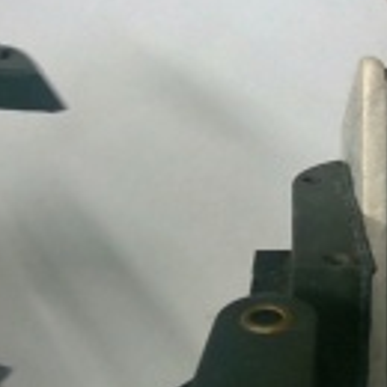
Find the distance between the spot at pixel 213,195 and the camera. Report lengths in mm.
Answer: 268 mm, roughly.
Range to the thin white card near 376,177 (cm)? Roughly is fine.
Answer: Roughly 9 cm.
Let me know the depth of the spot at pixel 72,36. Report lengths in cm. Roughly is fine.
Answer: It's roughly 38 cm from the lens.
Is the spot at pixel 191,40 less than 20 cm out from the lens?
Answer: Nope
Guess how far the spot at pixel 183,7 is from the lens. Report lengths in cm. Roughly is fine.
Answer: Estimated at 33 cm.
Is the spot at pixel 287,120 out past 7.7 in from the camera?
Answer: Yep
